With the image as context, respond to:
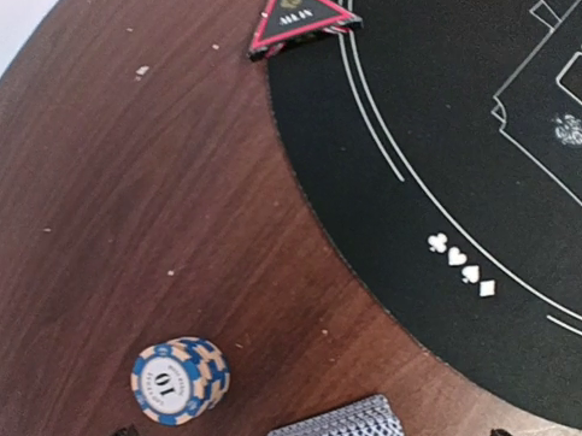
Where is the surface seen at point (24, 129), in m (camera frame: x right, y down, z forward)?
(-0.218, -0.076, 0.280)

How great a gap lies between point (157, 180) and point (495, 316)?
19.8 cm

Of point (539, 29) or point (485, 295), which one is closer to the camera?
point (485, 295)

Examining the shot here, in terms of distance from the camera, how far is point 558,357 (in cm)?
15.7

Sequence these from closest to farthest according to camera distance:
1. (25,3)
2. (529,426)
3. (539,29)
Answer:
(529,426) < (539,29) < (25,3)

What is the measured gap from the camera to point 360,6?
224 millimetres

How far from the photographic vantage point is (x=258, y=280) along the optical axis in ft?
0.669

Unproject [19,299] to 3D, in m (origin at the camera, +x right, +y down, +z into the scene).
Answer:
(-0.196, 0.055, 0.244)

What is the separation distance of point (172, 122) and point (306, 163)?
0.092m

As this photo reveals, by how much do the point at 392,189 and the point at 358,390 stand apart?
0.099 metres

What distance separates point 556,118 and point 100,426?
31.8 cm

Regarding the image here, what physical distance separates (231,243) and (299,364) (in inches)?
2.80

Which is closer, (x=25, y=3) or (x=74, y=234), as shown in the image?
(x=74, y=234)

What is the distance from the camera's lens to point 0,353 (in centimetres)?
24.1

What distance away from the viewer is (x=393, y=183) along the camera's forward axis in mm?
195

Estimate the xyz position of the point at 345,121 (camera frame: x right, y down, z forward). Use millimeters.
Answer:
(28, -51, 209)

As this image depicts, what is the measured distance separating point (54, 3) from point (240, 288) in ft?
1.114

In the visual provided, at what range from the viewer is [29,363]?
232mm

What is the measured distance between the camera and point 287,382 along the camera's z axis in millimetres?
189

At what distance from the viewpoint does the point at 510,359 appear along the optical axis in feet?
0.535

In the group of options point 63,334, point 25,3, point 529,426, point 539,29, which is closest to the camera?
point 529,426

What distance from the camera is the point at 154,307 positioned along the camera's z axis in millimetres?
215

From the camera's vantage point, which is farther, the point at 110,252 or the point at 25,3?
the point at 25,3
